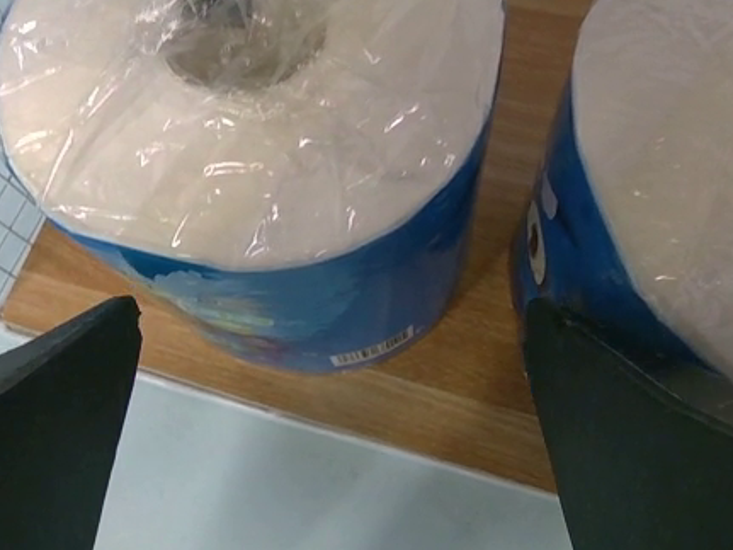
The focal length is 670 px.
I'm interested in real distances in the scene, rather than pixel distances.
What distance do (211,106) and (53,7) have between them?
4.9cm

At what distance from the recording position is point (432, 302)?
0.188m

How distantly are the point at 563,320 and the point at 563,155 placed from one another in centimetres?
3.2

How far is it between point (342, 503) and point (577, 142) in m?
0.139

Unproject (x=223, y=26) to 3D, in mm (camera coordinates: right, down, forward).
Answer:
(-30, -53, 137)

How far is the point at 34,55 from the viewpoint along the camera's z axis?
0.456ft

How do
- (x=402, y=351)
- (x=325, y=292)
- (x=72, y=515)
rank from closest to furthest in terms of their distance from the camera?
(x=72, y=515) < (x=325, y=292) < (x=402, y=351)

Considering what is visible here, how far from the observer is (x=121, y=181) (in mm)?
127

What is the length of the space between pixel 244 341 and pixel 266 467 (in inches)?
2.38

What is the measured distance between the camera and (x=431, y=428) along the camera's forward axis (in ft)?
0.684

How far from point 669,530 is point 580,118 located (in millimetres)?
69

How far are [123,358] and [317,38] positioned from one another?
78 mm

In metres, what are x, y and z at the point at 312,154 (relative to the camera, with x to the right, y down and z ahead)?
(-0.010, -0.023, 0.125)

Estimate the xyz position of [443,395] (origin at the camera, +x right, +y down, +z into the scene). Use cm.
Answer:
(2.3, 3.7, 21.0)

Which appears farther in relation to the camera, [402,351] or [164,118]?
[402,351]

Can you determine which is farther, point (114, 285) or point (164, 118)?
point (114, 285)

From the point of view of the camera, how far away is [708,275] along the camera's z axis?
0.110 meters

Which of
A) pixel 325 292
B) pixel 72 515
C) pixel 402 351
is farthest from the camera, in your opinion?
pixel 402 351

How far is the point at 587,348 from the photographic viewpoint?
114mm

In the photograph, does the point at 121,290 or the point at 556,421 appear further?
the point at 121,290

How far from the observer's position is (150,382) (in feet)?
0.753

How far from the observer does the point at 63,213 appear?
126 millimetres

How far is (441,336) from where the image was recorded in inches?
8.51
